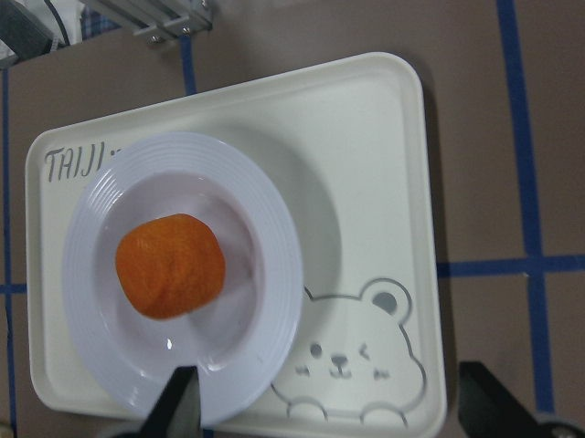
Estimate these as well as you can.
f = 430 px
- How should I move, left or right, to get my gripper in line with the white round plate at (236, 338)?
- With respect to the fingers, the white round plate at (236, 338) is located on the left.
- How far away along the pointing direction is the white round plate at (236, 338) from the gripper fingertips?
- To be level with the white round plate at (236, 338), the gripper must still advance 16.3 cm.
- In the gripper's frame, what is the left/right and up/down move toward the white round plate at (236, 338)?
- In the gripper frame, pointing the fingers straight at the white round plate at (236, 338) calls for a shift of 5.7 cm to the left and 5.3 cm down.
